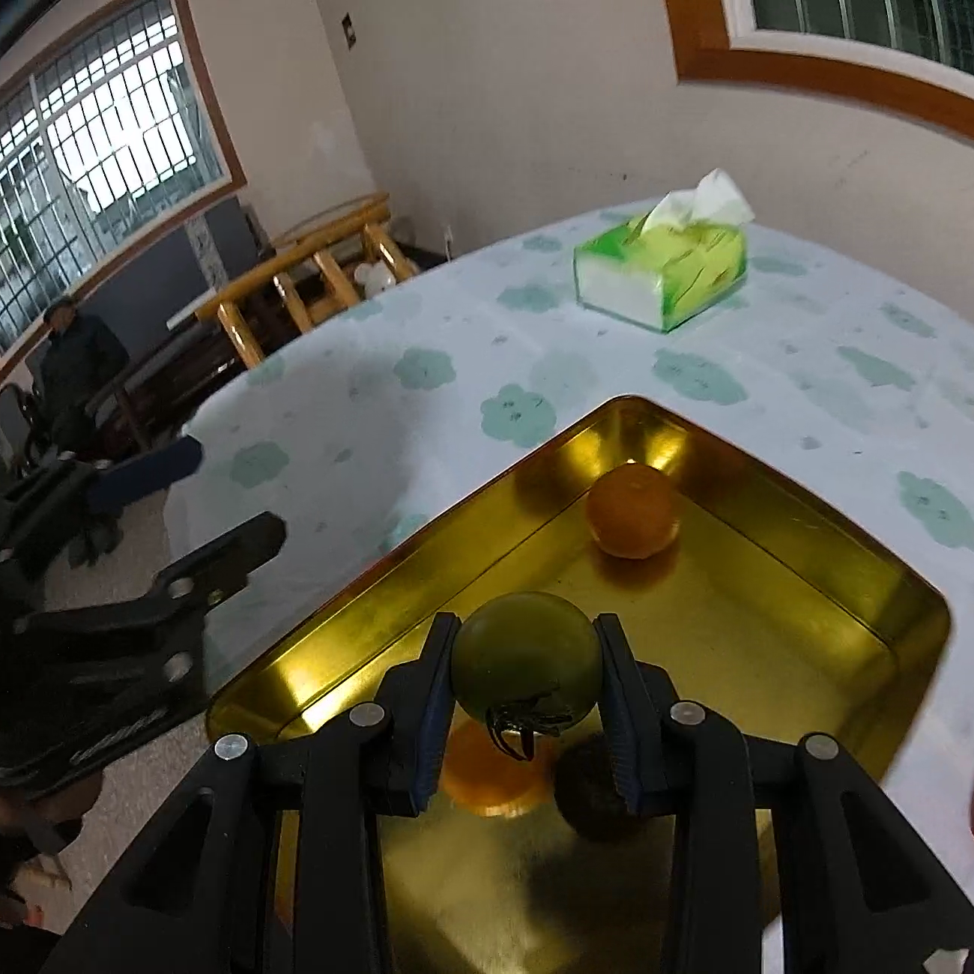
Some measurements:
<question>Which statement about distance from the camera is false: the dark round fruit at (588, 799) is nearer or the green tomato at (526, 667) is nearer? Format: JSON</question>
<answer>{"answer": "the dark round fruit is nearer"}</answer>
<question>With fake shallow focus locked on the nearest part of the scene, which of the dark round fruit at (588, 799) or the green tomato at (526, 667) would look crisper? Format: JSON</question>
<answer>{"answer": "the green tomato"}</answer>
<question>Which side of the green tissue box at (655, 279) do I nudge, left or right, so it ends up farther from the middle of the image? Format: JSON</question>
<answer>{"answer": "left"}</answer>
